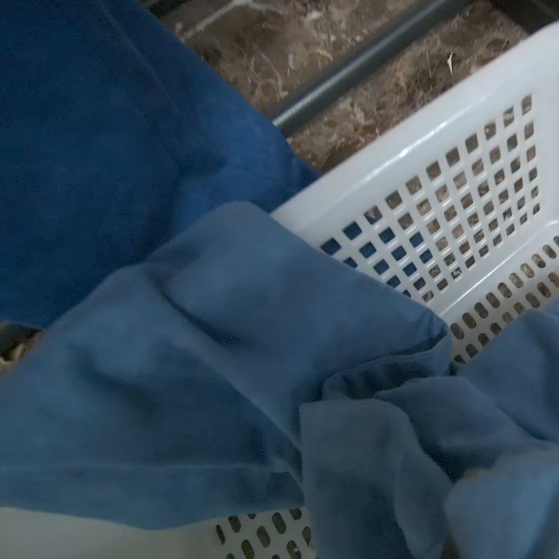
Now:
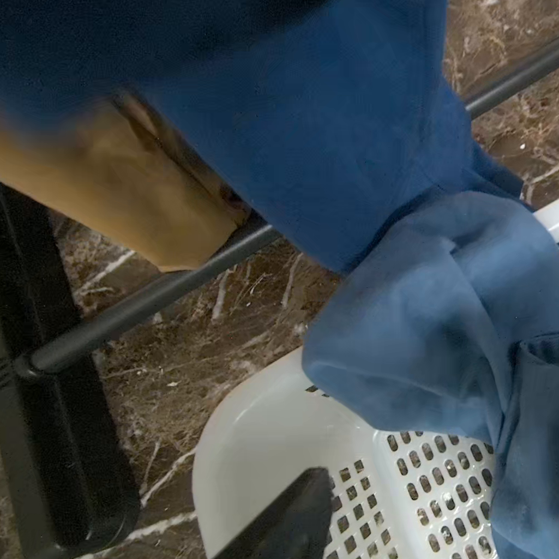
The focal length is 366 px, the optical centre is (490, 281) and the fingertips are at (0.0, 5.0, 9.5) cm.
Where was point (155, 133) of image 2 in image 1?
out of view
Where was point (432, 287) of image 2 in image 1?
[122, 331]
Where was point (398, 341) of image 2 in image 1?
[74, 415]
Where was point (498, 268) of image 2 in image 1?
[227, 289]
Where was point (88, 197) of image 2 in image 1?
out of view
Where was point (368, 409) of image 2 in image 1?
[117, 510]
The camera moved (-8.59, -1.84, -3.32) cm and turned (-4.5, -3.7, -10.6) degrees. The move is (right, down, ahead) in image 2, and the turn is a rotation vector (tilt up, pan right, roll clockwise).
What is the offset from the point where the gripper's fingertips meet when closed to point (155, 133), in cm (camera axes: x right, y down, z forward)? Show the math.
Same point in image 1: out of view, so can't triangulate
Depth by eye ≈ 14.2 cm
Right of the camera ≈ -13.0 cm
Down from the camera ≈ -5.4 cm
From the fingertips = (right, down, depth) − fingertips = (-13.0, -5.4, 14.2) − (0.0, 5.0, 9.5) = (-13.0, -10.4, 4.7) cm
Between the fingers? no
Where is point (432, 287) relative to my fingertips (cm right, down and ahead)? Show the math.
Same point in image 1: (122, 331)
Lens distortion: small
Corrected for the turn = (122, 331) rotated by (4.5, 3.7, 10.6) degrees = (167, 238)
Shift in x = 167 − 432 = -265 px
Pixels from centre = 167 − 490 = -323 px
Depth = (focal length × move right − pixels from centre × move ahead) ÷ shift = (366 × (-8.59) − (-323) × (-3.32)) ÷ (-265) = (-3143.94 − 1072.36) ÷ (-265) = -4216.3 ÷ (-265) = 15.9 cm
Right of the camera = (x − centre x) × depth ÷ focal length = (432 − 490) × 15.9 ÷ 366 = -2.5 cm
Down from the camera = (y − centre y) × depth ÷ focal length = (287 − 281) × 15.9 ÷ 366 = 0.3 cm
From the fingertips = (right, down, depth) − fingertips = (-2.5, 0.3, 15.9) − (0.0, 5.0, 9.5) = (-2.5, -4.7, 6.4) cm
Between the fingers? no
